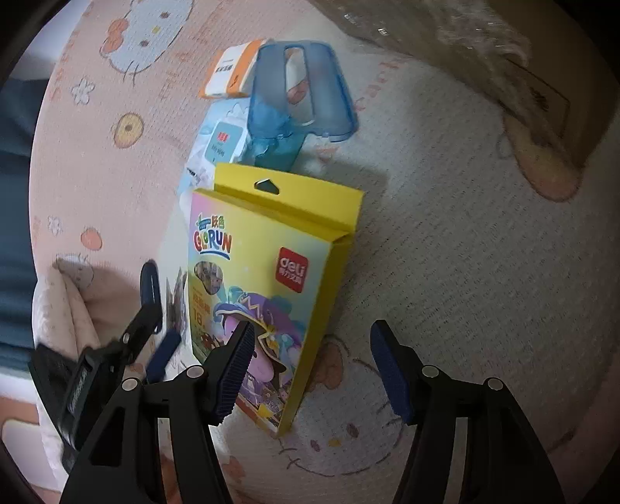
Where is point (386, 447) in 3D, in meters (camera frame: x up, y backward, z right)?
(-0.122, -0.114, 0.050)

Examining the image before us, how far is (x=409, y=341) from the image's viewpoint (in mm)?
120

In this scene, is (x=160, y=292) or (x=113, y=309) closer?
(x=160, y=292)

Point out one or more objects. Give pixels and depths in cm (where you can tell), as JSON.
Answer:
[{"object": "mat", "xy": [484, 271], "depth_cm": 9.7}, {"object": "blue case", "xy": [306, 89]}]

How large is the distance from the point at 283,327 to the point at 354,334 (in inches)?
1.78

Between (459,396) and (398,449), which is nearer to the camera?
(459,396)

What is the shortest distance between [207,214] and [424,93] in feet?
0.607

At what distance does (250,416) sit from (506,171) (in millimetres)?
270

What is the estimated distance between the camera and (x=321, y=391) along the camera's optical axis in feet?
0.508

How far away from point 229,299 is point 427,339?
134 mm

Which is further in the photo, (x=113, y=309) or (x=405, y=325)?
(x=113, y=309)

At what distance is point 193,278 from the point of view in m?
0.200

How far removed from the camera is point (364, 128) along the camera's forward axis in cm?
15.4

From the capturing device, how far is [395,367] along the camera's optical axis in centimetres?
8.2

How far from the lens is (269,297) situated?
0.448ft

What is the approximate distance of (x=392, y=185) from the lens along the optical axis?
5.42 inches

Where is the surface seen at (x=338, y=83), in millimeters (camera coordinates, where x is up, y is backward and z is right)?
(155, -167, 25)

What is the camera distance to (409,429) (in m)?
0.108
